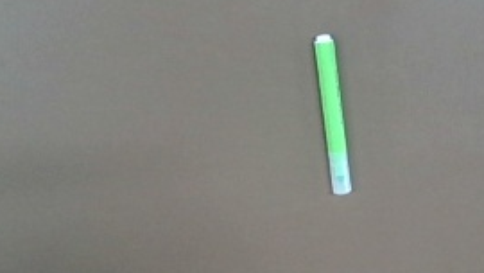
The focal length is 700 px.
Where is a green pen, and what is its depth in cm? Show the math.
Pixel: (325, 47)
Endpoints: (323, 34), (342, 195)
Size in the image = sqrt((342 - 323)^2 + (195 - 34)^2) = 162 px
Physical size ≈ 13.5 cm
Depth = focal length * physical size / size in the image = 700 * 13.5 / 162 = 58.3 cm
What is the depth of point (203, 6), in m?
0.568
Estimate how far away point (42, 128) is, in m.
0.581
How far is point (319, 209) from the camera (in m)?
0.592
